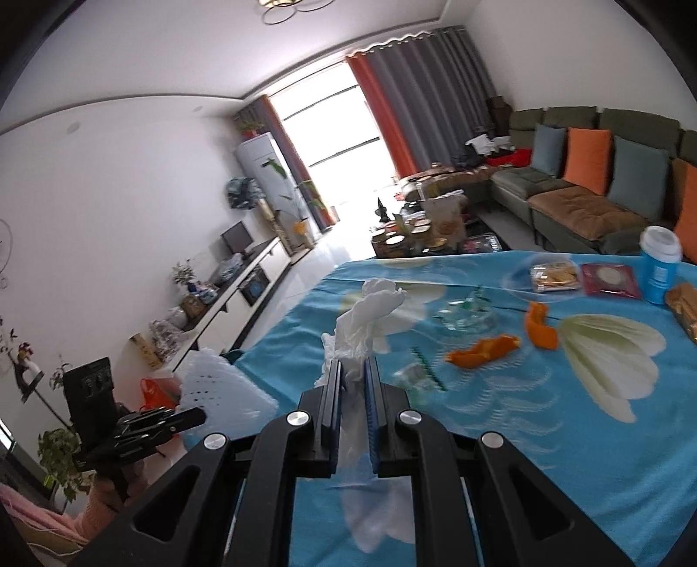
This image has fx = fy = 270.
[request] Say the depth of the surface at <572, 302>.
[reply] 22.2 cm
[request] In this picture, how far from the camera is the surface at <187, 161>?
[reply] 220.4 cm
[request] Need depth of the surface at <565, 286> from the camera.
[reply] 23.9 cm
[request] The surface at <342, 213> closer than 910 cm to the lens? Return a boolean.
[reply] true
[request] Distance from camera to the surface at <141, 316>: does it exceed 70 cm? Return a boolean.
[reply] true
